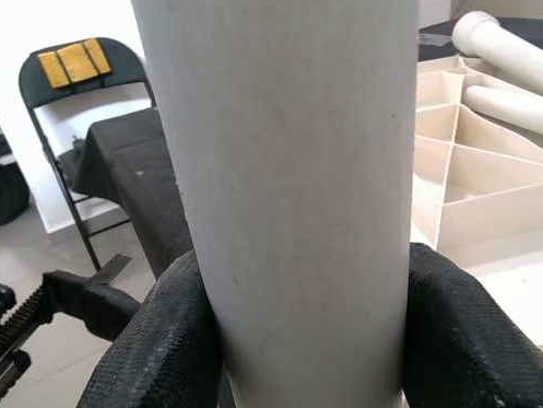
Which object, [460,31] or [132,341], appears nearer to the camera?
[132,341]

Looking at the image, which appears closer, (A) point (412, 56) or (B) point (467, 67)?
(A) point (412, 56)

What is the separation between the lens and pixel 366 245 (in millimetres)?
60

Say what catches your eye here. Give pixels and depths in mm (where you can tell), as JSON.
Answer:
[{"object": "leg", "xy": [288, 204], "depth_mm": 57}, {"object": "folding chair", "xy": [93, 83]}, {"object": "ribbed tabletop", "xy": [507, 171], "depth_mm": 340}]

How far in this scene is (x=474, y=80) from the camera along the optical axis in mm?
514

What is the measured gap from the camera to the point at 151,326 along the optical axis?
67 mm

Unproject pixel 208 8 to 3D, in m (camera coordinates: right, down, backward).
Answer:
(-0.007, -0.023, -0.052)

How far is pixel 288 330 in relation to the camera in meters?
0.065

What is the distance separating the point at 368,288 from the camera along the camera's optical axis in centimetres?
6.3

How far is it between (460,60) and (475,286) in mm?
556

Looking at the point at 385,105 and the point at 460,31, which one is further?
the point at 460,31

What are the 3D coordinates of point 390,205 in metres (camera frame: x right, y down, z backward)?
(0.016, 0.000, -0.061)

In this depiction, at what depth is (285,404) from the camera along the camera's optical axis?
7.3 cm

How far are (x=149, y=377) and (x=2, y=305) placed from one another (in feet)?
0.553

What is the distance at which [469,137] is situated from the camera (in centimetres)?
41.1

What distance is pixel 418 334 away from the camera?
0.245 feet

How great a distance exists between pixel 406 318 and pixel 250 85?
50 mm
